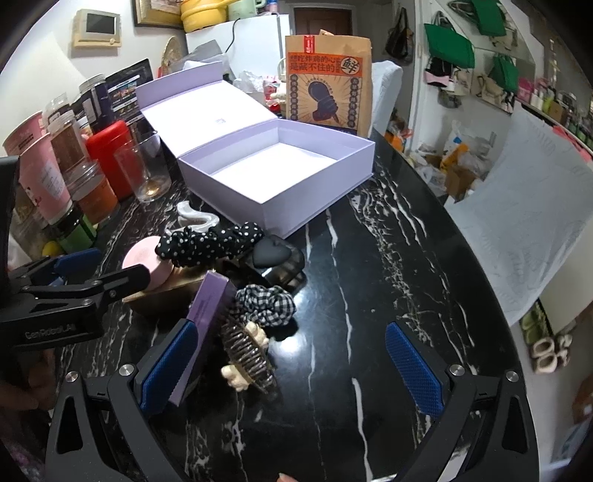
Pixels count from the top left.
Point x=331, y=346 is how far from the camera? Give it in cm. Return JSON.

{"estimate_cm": 17.0}

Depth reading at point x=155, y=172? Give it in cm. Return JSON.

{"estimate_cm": 31.2}

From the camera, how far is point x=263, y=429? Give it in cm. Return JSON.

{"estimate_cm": 12.8}

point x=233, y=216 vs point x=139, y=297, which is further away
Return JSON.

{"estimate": "point x=233, y=216"}

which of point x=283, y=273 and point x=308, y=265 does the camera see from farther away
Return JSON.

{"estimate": "point x=308, y=265"}

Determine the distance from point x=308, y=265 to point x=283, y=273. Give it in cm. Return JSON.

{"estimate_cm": 4.2}

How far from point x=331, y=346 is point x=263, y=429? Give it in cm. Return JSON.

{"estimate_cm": 8.5}

